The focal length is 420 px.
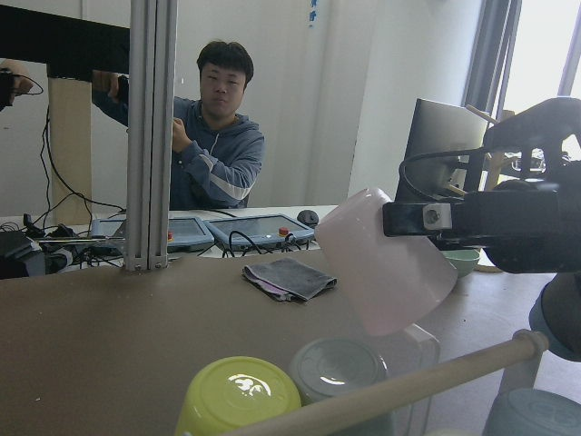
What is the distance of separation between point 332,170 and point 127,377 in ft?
7.55

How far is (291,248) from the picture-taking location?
1.20 meters

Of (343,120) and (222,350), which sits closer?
(222,350)

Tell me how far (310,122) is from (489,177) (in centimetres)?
192.8

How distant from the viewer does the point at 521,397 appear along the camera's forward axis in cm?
23.2

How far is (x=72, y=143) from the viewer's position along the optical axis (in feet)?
3.76

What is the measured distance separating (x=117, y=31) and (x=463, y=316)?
1085 mm

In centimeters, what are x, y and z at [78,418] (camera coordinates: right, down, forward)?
(-19.4, 18.1, 38.4)

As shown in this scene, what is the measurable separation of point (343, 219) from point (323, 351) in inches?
3.44

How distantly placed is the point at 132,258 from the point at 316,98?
2215 mm

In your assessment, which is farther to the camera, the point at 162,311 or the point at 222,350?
the point at 162,311

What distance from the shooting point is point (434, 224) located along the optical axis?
0.876 feet

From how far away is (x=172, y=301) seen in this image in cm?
61.9

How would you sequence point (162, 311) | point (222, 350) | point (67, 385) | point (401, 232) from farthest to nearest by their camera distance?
point (162, 311)
point (222, 350)
point (67, 385)
point (401, 232)

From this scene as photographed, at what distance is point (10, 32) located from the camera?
3.317ft

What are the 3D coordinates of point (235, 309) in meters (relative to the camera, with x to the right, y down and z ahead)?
(-0.081, 0.130, 0.617)

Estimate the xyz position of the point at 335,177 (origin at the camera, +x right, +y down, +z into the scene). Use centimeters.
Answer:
(27.9, -26.9, 265.0)

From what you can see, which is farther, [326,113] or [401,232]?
[326,113]

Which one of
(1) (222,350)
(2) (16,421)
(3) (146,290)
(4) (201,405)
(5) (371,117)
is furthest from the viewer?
(5) (371,117)

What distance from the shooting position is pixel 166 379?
1.478ft

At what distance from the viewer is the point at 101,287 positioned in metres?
0.63

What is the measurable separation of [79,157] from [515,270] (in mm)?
1154

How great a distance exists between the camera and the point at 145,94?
63.0 cm
